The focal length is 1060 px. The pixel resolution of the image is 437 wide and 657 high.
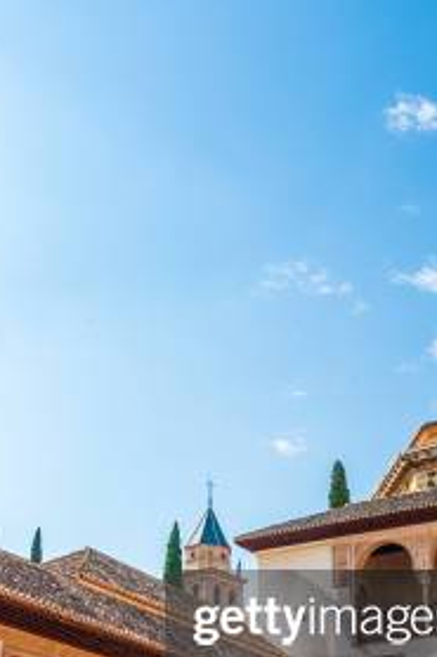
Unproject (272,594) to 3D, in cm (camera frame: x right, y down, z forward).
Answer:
(149, 731, 2864)

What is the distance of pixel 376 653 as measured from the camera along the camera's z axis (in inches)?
1042

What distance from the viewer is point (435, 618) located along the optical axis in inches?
1033

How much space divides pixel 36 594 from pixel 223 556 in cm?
4183

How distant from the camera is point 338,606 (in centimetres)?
2705

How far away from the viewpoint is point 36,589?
15.2 metres

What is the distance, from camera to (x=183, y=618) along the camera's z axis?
22.3 meters

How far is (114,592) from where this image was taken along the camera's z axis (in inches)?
842

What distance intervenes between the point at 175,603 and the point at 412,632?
674cm

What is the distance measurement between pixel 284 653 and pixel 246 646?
3.73 meters

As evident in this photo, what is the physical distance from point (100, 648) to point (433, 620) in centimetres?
1315

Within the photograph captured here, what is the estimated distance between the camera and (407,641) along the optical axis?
26.3 m

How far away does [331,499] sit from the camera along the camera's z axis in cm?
3984

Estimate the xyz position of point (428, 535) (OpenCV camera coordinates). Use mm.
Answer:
(5325, 5256, 26370)

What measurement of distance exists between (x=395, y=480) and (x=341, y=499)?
522 cm

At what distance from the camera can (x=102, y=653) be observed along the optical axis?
15.7 metres

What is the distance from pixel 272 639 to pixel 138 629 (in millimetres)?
11735

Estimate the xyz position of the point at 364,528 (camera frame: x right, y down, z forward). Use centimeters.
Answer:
(381, 522, 2721)
